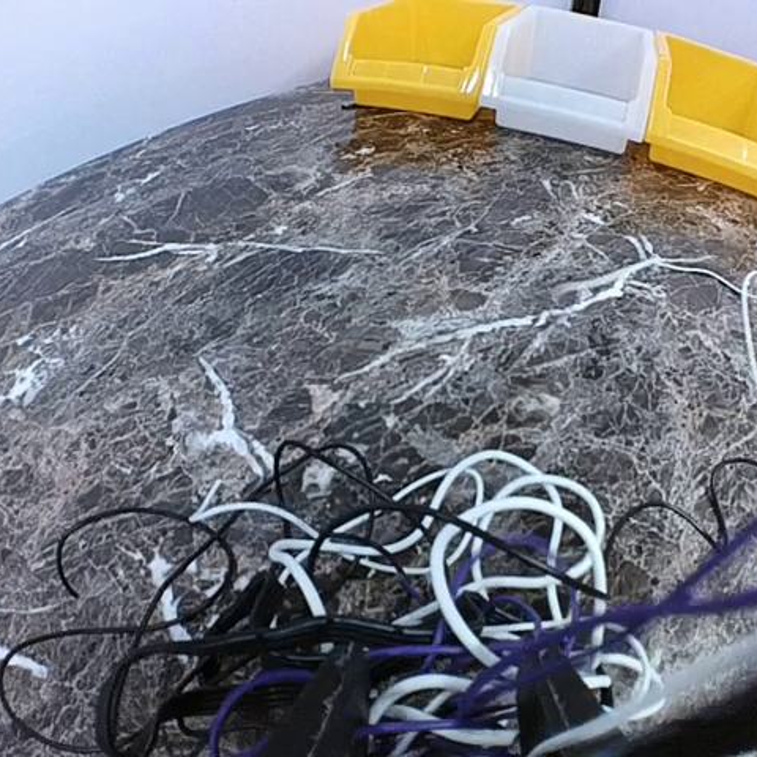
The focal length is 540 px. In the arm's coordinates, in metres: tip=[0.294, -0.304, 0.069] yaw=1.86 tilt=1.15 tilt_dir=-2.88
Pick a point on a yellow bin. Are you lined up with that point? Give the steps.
Yellow bin: pixel (723, 142)
Spot straight below the gripper: (435, 703)
Error right in the image ≈ 0.204 m
Error up in the image ≈ 0.315 m
Image right, in the arm's axes = (cos(yaw), sin(yaw)) = (cos(1.86), sin(1.86)) = (-0.285, 0.958)
Image up, in the arm's axes = (-sin(yaw), cos(yaw)) = (-0.958, -0.285)
Move = error right * image right + error up * image up = 0.204 * (-0.285, 0.958) + 0.315 * (-0.958, -0.285) = (-0.360, 0.106) m
Goal = tip + move = (0.294, -0.304) + (-0.360, 0.106) = (-0.066, -0.198) m
Distance to move = sqrt((-0.360)^2 + 0.106^2) = 0.375 m
Lined up (within 0.02 m)? 0.375 >= 0.02, so no
